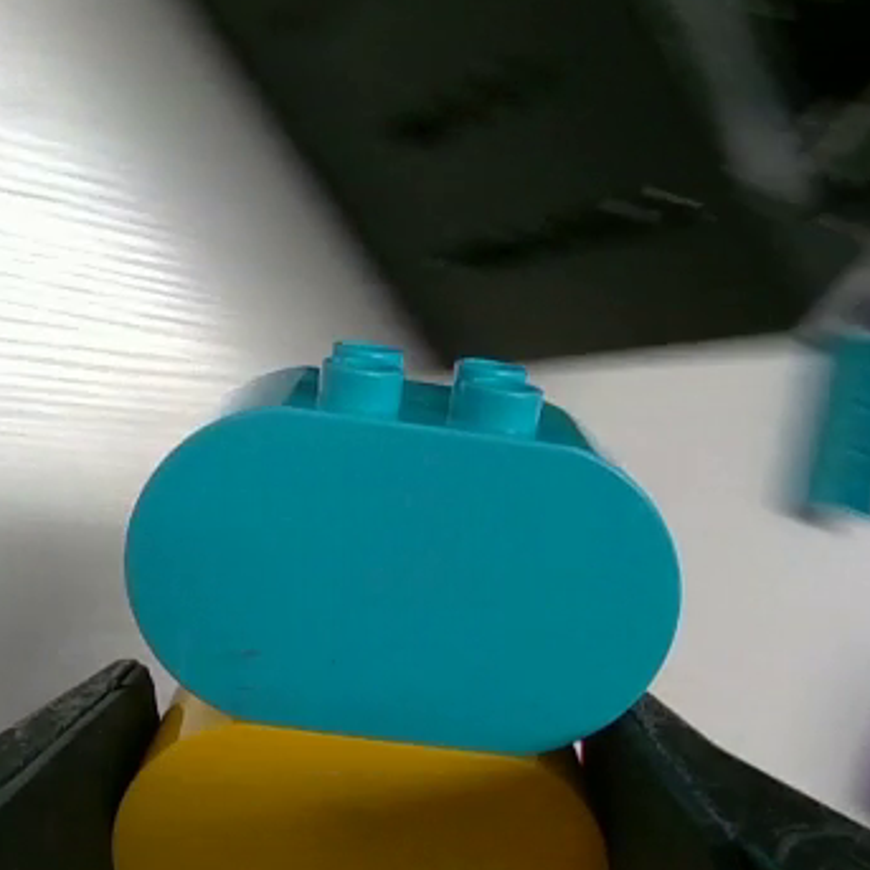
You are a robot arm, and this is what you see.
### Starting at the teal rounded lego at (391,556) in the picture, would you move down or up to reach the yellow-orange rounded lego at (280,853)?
down

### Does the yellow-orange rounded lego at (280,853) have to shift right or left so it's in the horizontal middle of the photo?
right

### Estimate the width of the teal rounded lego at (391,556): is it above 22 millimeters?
yes

